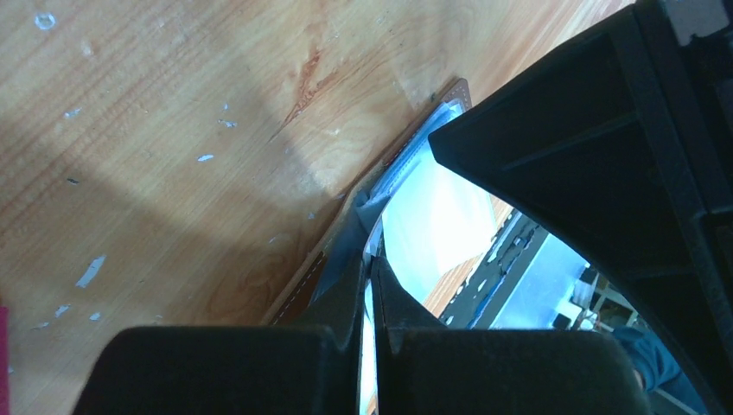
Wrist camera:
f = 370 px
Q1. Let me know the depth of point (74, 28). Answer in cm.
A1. about 6.9 cm

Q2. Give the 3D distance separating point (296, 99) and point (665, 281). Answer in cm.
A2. about 11.0 cm

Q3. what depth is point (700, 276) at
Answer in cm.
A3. about 8.0 cm

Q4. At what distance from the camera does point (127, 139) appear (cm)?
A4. about 8.3 cm

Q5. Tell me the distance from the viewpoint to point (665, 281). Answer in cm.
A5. about 9.3 cm

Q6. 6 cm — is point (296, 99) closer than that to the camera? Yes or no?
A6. no

